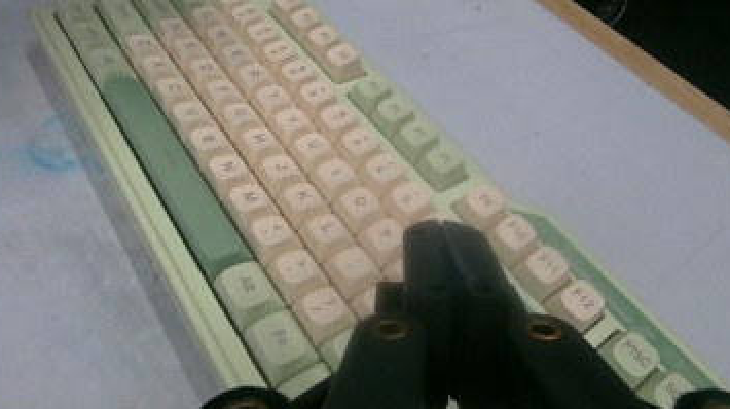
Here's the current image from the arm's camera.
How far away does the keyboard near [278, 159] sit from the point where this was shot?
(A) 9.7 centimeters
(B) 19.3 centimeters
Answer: B
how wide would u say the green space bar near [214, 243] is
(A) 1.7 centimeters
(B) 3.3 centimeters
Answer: A
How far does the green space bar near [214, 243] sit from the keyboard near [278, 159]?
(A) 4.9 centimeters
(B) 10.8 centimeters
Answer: A
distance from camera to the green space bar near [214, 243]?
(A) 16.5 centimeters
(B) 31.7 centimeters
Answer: A
